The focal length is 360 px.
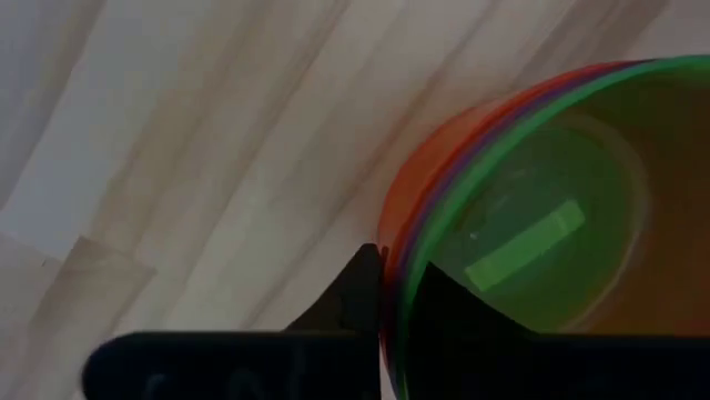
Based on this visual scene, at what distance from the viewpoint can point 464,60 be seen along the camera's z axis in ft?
0.399

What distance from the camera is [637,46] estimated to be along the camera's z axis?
0.129 m

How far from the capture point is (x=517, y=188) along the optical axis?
0.130 metres

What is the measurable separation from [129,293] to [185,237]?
31 millimetres

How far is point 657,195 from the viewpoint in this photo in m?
0.126

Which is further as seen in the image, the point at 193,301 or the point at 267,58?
the point at 193,301

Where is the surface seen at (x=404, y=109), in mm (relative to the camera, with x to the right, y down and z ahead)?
(16, -32, 124)

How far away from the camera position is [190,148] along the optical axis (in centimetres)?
11.7

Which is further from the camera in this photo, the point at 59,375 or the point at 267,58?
the point at 59,375

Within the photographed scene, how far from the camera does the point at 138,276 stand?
0.417 feet

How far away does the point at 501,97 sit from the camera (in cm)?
12.8

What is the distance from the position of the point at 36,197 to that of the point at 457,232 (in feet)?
0.466

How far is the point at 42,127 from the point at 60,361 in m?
0.087

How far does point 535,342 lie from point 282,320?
11.9 centimetres

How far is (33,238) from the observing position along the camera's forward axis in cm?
11.8

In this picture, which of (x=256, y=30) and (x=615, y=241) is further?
(x=615, y=241)

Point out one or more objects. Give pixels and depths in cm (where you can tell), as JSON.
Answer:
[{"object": "green bowl", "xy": [533, 223], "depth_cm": 13.5}, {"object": "stacked rims", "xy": [398, 261]}]

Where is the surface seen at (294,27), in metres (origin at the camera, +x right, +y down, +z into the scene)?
(-0.019, -0.054, 0.111)
